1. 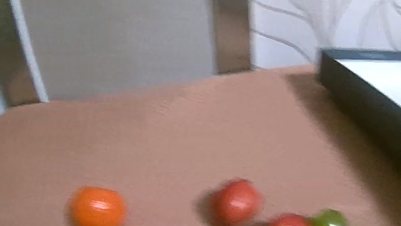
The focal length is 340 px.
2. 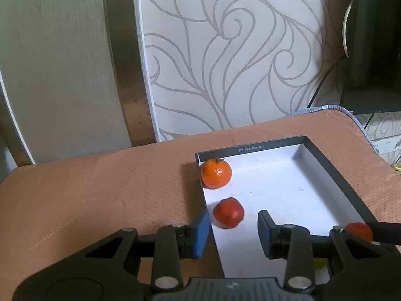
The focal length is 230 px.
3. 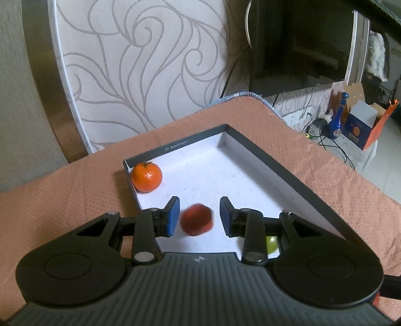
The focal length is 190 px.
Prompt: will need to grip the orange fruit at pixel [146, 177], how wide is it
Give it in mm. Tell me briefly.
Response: Looks like 42 mm.

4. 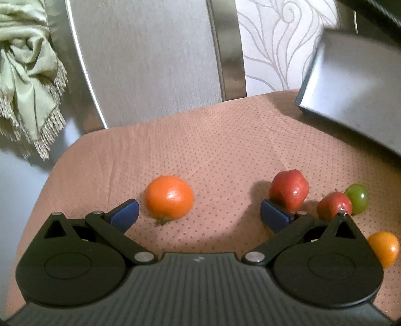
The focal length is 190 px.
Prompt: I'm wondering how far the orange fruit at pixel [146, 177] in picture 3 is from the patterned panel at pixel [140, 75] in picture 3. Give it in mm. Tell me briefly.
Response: They're about 280 mm apart.

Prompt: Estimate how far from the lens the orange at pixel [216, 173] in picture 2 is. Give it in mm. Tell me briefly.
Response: It's roughly 293 mm from the lens.

